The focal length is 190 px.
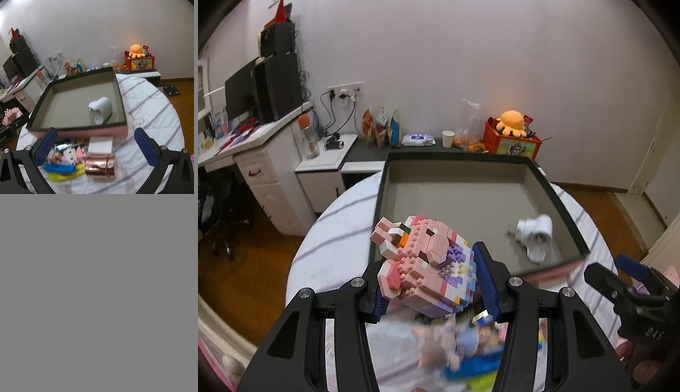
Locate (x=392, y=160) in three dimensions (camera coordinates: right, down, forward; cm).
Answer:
(-7.4, -6.9, 32.1)

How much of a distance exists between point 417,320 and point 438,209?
0.569ft

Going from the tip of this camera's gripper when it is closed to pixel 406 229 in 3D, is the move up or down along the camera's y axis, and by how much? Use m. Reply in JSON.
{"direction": "up", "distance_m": 0.019}

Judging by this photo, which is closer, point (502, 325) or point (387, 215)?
point (502, 325)

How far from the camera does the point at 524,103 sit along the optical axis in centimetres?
101.3

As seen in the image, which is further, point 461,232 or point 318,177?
point 318,177

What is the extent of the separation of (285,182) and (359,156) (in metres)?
0.455

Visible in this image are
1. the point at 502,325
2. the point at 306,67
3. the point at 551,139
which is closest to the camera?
the point at 502,325

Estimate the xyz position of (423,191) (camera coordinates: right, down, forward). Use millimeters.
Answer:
(-19, -13, 328)

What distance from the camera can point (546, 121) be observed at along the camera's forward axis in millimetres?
1092

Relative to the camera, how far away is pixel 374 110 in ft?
3.342

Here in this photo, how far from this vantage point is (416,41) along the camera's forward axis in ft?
2.464

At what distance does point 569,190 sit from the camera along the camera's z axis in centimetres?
156.1

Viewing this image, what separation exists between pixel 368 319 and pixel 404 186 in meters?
0.284

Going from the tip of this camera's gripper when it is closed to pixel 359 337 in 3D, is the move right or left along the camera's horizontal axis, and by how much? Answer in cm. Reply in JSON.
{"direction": "left", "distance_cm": 2.5}

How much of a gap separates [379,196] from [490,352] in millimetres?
237

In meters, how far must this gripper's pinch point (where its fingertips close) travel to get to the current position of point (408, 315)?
0.114

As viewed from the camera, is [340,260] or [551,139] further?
[551,139]

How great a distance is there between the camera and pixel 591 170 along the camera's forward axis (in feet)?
4.653

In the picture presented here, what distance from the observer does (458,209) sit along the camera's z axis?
303 mm

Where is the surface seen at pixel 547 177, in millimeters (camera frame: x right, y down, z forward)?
(1034, -189, 1468)

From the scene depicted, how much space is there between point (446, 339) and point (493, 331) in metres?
0.056

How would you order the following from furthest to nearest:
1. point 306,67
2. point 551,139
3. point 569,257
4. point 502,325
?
point 551,139
point 306,67
point 569,257
point 502,325

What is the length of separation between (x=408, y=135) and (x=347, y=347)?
119.6 centimetres

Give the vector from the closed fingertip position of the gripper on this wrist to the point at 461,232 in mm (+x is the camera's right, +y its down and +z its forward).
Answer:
(40, 16, 139)

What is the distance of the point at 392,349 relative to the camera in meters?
0.147

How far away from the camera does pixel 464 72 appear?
35.16 inches
